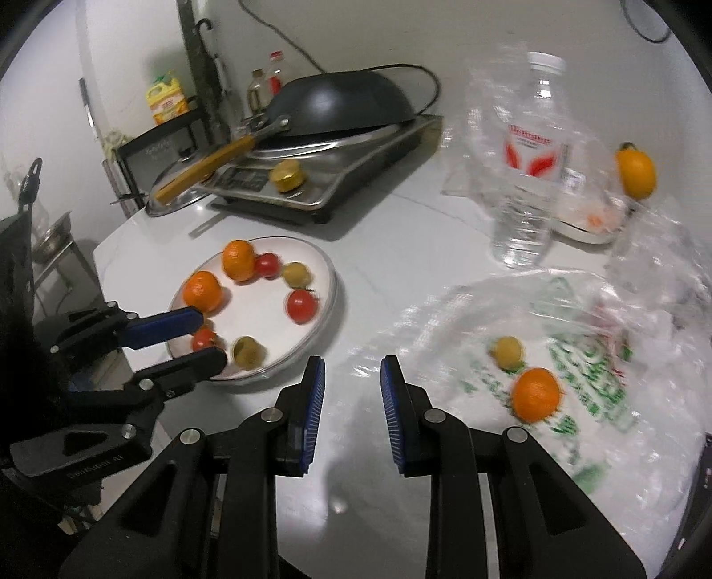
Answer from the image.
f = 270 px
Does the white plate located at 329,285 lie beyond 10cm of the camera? Yes.
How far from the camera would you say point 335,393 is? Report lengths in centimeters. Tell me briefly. Point 335,393 has a depth from the camera of 19.5cm.
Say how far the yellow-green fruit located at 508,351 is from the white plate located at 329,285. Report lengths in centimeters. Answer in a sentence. A string stretched from the yellow-green fruit located at 508,351 to the white plate located at 329,285 would measure 15.6cm.
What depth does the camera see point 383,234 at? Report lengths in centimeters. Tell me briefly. Point 383,234 lies at roughly 32.8cm from the camera.
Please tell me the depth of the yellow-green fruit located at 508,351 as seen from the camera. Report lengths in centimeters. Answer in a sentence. From the lens, the yellow-green fruit located at 508,351 is about 18.1cm away.
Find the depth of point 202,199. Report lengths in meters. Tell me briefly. Point 202,199 appears at a camera distance of 0.515m.
